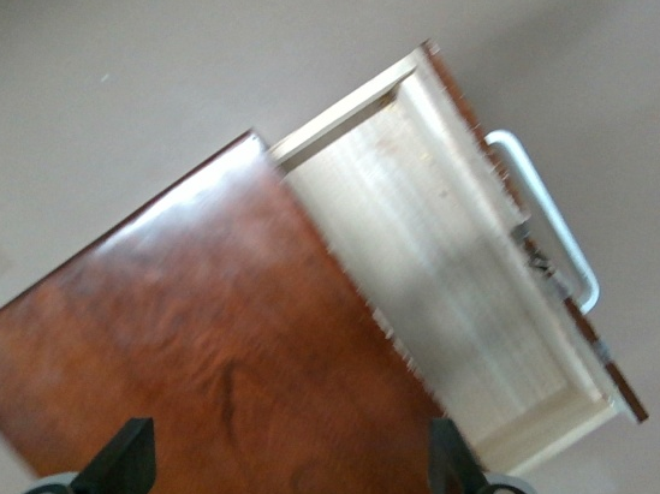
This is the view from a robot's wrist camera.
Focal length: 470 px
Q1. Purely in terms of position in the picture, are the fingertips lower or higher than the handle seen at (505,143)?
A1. lower

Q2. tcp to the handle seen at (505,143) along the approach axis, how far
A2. 21.8 centimeters

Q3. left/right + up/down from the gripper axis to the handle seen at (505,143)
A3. 15.7 centimeters right, 13.2 centimeters up

